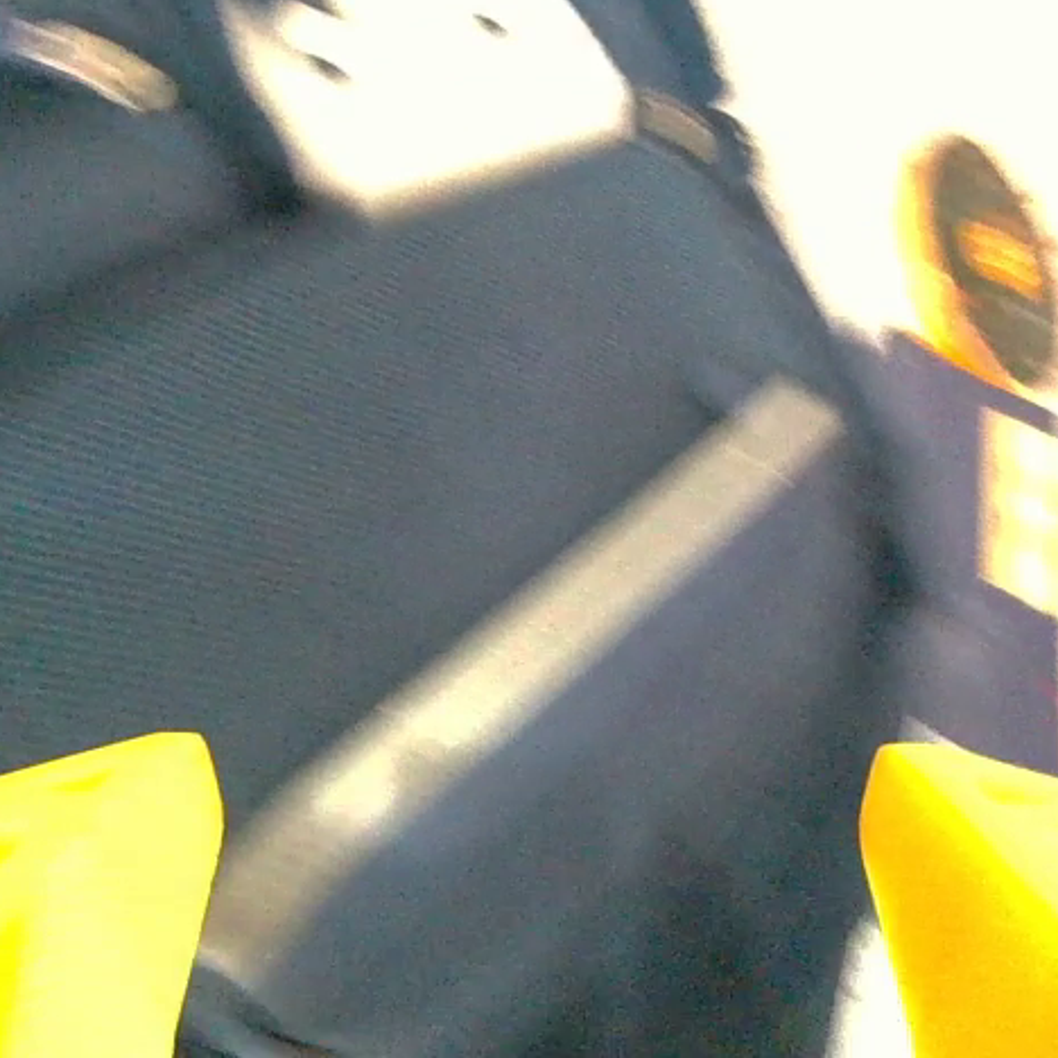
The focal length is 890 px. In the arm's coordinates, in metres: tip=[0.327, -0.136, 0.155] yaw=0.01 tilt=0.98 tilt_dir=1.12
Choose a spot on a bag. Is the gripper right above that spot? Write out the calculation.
Bag: at (462, 498)
Going straight down, the gripper lands at: (282, 790)
Offset right in the image: about 0.034 m
Offset up in the image: about 0.064 m
Image right, in the arm's axes = (cos(yaw), sin(yaw)) = (cos(0.01), sin(0.01)) = (1.000, 0.010)
Image up, in the arm's axes = (-sin(yaw), cos(yaw)) = (-0.010, 1.000)
Move = offset right * image right + offset up * image up = 0.034 * (1.000, 0.010) + 0.064 * (-0.010, 1.000) = (0.033, 0.064) m
New position = tip + move = (0.327, -0.136) + (0.033, 0.064) = (0.360, -0.072) m
Distance to move = sqrt(0.033^2 + 0.064^2) = 0.072 m
Lined up (within 0.02 m)? 0.072 >= 0.02, so no
